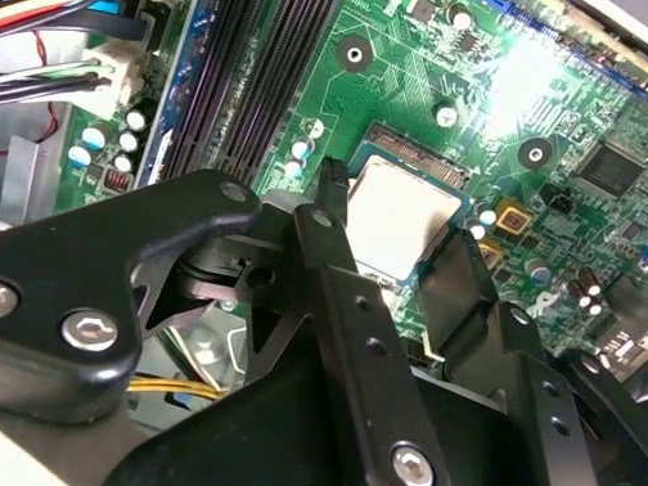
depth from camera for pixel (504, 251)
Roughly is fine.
0.21 metres
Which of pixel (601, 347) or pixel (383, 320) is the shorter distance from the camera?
pixel (383, 320)
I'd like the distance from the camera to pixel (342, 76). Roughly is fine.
0.18 metres
